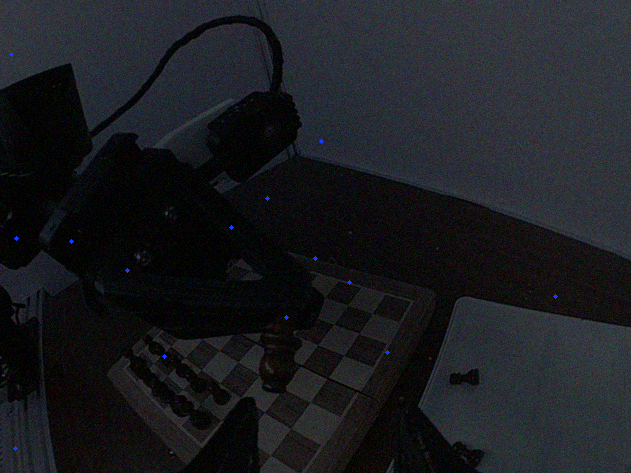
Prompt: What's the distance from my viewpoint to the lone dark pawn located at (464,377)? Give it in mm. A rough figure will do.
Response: 269

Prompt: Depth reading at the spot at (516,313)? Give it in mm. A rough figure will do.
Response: 284

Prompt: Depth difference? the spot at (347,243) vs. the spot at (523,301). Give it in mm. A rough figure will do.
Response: 160

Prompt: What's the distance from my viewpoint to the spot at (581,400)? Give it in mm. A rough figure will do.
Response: 216

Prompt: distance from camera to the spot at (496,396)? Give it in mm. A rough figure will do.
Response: 251

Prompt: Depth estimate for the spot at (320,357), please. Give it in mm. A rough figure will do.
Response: 309

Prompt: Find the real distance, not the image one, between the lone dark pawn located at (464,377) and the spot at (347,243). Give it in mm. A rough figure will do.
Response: 272

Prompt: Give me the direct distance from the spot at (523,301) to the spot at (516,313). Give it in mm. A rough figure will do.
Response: 68

